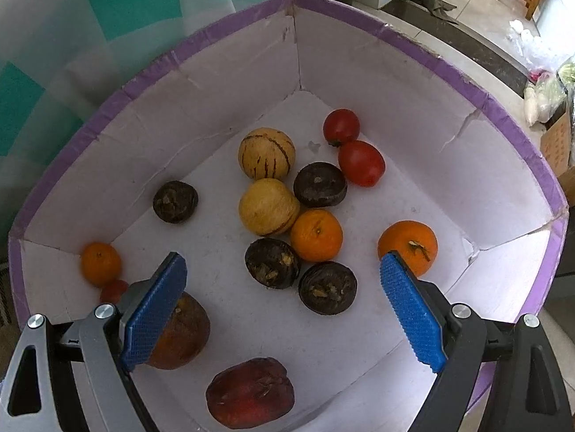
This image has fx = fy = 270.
Can you confirm whether the orange near 315,233 is narrower than 8.3 centimetres? (Y/N)
Y
With the orange near 315,233 as the reference, is the brownish-red round fruit near 252,393 down or up on screen?
Down
Getting the red tomato near 362,164 to the dark shrivelled fruit near 271,259 means moving it which way on screen, right or left?
Left
If the fingers spread to 3 centimetres, is the red tomato near 362,164 too wide for them? (Y/N)
Y
In the robot's view, is the dark shrivelled fruit near 271,259 wider than 3 centimetres? (Y/N)
Y
The brownish-red round fruit near 252,393 is fixed in place. Closer to the camera or farther from it: which way does the red tomato near 362,164 have to go to reach it?
Closer
Across the image, toward the red tomato near 362,164, which way does the brownish-red round fruit near 252,393 need to go? Left or right?
Right
